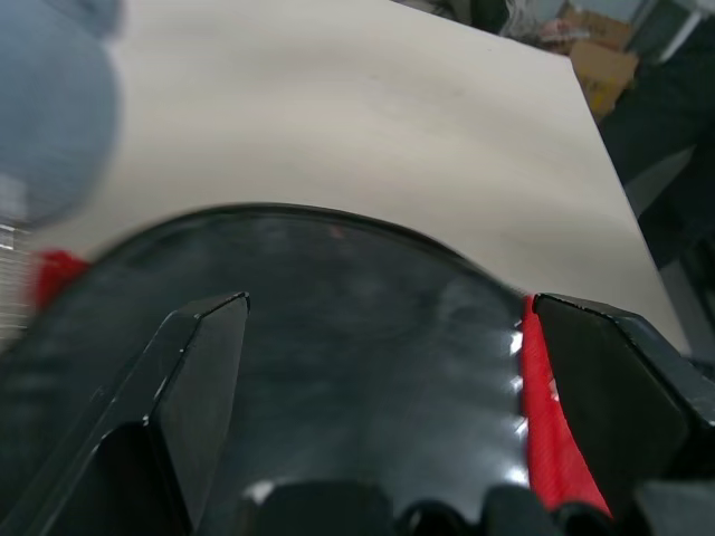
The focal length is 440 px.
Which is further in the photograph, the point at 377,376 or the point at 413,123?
the point at 413,123

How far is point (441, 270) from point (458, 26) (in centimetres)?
46.3

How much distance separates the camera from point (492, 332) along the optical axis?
0.203m

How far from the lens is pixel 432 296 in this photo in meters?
0.209

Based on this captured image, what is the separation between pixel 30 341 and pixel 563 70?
592 millimetres

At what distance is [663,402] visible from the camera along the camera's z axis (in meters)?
0.063

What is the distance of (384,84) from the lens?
373 millimetres

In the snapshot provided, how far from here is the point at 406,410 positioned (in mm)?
167

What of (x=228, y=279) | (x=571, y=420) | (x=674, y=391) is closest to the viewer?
(x=674, y=391)

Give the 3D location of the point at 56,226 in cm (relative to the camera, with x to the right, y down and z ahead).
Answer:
(-12.8, -1.9, 18.4)

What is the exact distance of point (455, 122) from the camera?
13.91 inches

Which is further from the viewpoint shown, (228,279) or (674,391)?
(228,279)

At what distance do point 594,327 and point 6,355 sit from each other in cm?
17.3

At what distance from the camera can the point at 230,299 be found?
0.301ft

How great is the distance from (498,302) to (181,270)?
14.7 centimetres

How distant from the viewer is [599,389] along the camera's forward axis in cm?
7.8

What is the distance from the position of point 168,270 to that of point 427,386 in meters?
0.115

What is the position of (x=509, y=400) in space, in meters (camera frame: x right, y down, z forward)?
(0.062, 0.054, 0.180)

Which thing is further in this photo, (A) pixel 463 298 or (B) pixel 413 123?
(B) pixel 413 123

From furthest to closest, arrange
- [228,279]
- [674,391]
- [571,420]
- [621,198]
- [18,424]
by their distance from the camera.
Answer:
[621,198], [228,279], [18,424], [571,420], [674,391]

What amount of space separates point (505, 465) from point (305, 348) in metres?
0.086

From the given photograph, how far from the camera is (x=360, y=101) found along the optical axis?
1.121ft

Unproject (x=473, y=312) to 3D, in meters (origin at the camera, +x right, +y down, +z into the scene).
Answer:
(0.054, 0.020, 0.208)
